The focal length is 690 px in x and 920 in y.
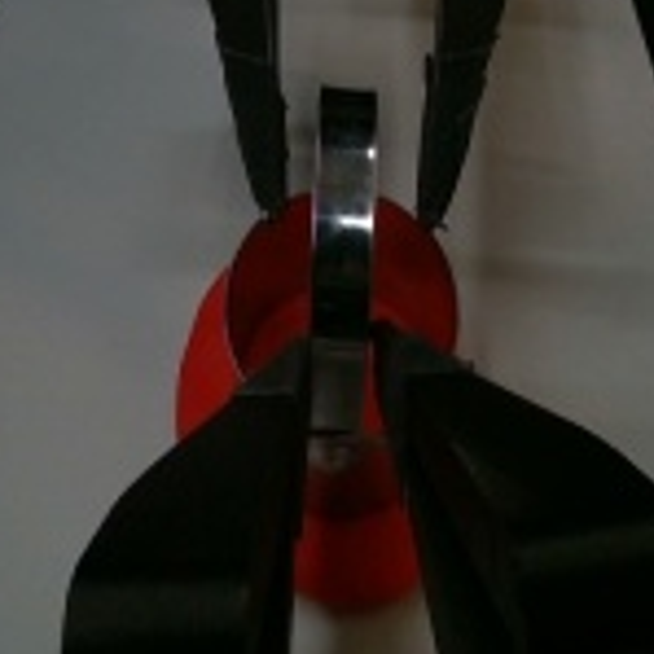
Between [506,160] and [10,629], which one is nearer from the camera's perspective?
[10,629]

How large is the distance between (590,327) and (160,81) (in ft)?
0.54

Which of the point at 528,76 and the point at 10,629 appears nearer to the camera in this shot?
the point at 10,629

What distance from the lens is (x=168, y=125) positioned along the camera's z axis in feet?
0.81

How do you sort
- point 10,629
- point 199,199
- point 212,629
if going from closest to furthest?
point 212,629, point 10,629, point 199,199

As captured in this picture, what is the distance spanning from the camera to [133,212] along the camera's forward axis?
229 millimetres

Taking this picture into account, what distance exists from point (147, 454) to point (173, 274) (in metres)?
0.05

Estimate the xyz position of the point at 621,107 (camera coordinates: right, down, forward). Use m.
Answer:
(0.111, -0.062, 0.255)

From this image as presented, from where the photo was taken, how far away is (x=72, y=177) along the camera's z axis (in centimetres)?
23.5

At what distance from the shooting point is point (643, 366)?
210mm

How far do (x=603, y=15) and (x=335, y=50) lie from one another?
113 millimetres

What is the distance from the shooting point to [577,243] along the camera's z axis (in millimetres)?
229

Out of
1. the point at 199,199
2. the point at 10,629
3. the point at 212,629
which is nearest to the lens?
the point at 212,629

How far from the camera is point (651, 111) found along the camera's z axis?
255mm

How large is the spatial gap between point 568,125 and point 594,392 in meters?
0.09

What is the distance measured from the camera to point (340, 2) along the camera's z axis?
0.28m

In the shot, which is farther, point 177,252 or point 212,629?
point 177,252

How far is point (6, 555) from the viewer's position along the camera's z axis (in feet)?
0.60

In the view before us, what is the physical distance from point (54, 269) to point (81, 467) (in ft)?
0.18

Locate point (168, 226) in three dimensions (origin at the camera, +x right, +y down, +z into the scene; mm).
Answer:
(-52, -25, 227)

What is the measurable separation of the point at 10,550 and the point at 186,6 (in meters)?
0.17

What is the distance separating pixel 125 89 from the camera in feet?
0.83

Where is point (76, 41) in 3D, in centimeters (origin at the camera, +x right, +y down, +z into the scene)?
(-9.8, -8.4, 26.3)
